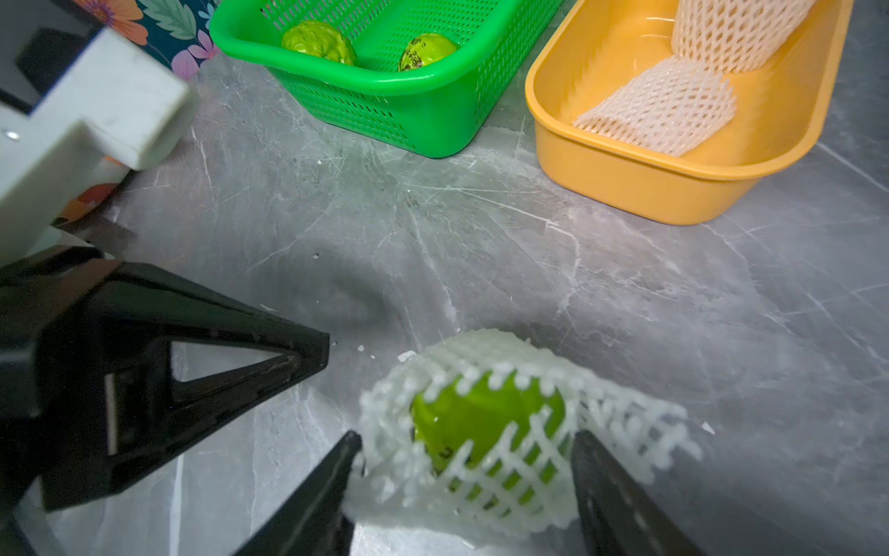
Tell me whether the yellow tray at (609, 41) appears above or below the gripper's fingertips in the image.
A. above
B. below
A. above

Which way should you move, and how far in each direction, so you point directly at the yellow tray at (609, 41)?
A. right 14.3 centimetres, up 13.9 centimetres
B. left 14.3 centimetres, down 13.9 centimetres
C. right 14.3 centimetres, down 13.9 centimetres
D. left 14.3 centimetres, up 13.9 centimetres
A. right 14.3 centimetres, up 13.9 centimetres

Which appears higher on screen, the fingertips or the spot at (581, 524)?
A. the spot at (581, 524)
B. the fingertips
B. the fingertips

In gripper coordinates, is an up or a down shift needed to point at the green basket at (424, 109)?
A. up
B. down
A. up

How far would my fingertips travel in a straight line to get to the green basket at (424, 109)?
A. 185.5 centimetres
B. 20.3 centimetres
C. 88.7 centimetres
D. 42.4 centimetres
B. 20.3 centimetres

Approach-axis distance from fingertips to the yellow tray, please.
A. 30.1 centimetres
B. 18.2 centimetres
A. 30.1 centimetres

